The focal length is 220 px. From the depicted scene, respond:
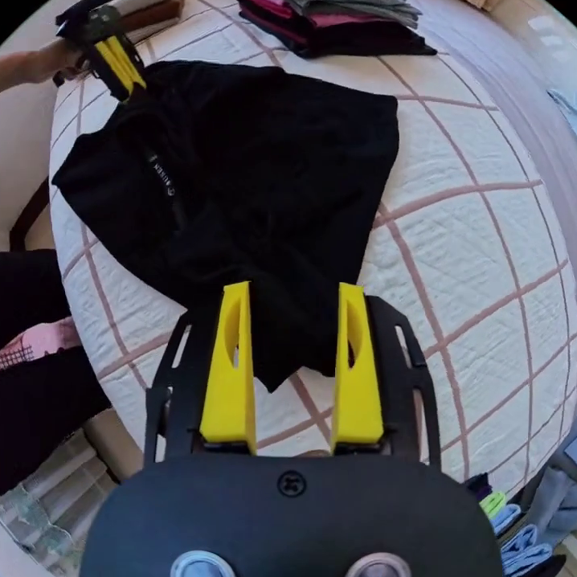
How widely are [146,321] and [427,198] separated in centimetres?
38.0

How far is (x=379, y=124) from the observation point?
22.9cm

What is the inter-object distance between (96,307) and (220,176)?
24.0 centimetres

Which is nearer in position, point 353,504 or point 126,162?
point 353,504

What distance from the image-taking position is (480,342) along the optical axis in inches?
9.24

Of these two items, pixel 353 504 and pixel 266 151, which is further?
pixel 266 151

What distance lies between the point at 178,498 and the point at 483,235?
386 mm

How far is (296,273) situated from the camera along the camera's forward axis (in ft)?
0.74

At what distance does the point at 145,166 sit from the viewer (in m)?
0.23

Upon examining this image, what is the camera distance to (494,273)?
0.24 meters

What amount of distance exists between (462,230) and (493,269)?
77 millimetres

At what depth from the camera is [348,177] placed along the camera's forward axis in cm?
22.9

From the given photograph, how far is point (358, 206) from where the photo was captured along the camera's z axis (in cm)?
22.9

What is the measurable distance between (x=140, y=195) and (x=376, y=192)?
27.5 cm

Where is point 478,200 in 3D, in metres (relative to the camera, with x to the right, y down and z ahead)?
(0.270, -0.137, 0.241)

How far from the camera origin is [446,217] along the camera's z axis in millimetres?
240

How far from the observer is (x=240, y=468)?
0.145ft

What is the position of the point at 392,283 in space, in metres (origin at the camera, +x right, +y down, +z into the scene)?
(0.118, -0.008, 0.238)

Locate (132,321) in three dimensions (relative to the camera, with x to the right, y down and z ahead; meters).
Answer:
(-0.197, 0.037, 0.242)
